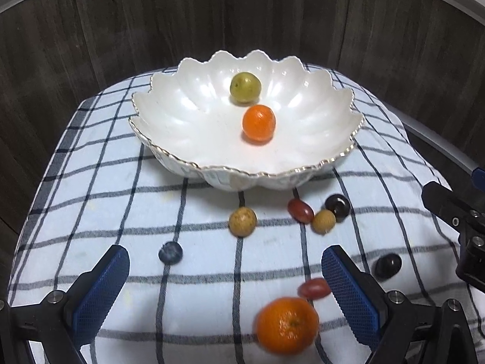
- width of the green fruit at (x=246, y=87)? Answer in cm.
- 5 cm
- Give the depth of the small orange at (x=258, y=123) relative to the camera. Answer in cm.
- 27 cm
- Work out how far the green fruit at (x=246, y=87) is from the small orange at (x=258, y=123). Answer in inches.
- 3 in
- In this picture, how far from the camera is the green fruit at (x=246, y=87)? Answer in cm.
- 33 cm
